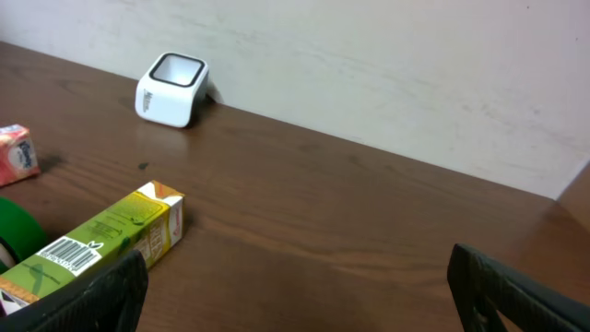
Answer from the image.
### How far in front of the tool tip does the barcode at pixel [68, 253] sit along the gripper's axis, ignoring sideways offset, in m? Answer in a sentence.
I'd say 0.081 m.

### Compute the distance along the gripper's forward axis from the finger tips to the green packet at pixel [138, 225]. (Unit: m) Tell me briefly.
About 0.118 m.

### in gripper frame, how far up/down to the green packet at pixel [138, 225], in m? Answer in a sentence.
You'd move 0.068 m down.

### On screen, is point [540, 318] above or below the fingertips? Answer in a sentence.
Point [540, 318] appears below the fingertips in the photo.

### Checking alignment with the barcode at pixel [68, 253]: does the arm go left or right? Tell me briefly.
My answer: left.

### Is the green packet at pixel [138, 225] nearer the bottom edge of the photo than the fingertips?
No.

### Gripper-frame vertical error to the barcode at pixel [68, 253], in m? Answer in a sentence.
You'd move 0.064 m down.

